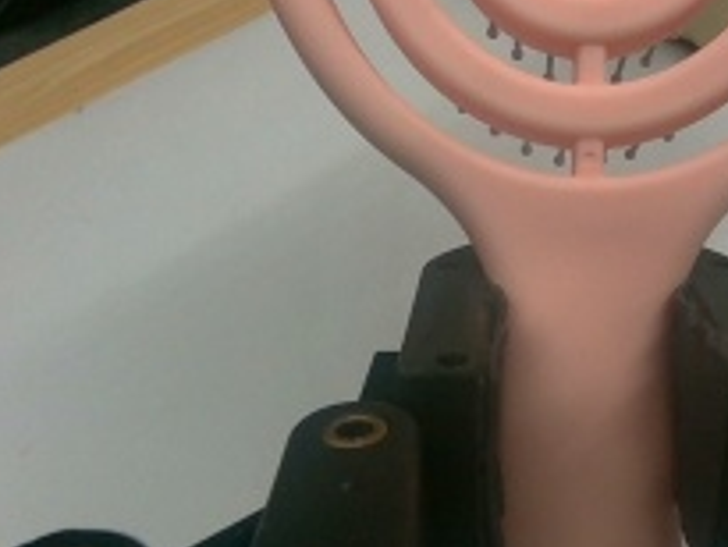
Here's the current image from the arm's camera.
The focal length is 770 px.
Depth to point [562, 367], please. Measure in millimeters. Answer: Approximately 76 millimeters
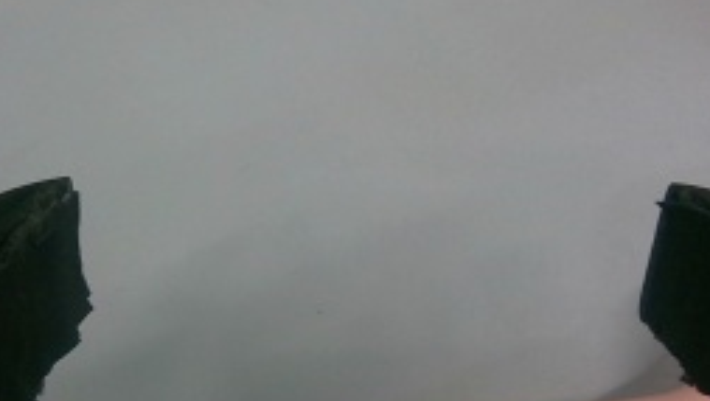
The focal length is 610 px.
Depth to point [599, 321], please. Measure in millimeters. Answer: Approximately 187 millimeters
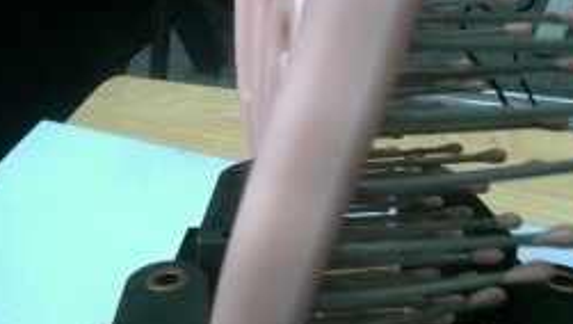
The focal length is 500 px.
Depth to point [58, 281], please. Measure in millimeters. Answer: Approximately 361 millimeters
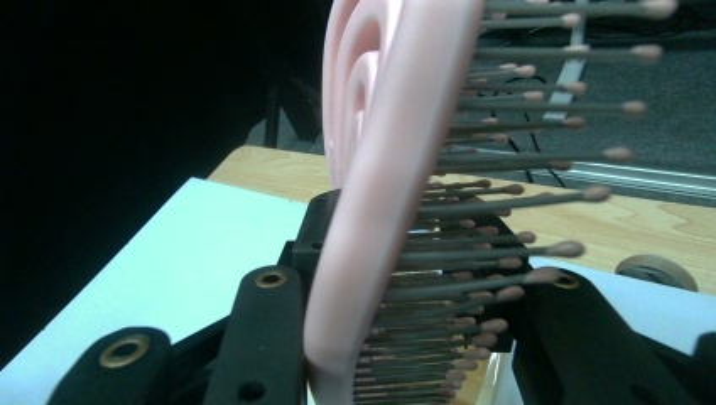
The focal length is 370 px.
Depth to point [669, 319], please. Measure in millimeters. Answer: Approximately 241 millimeters
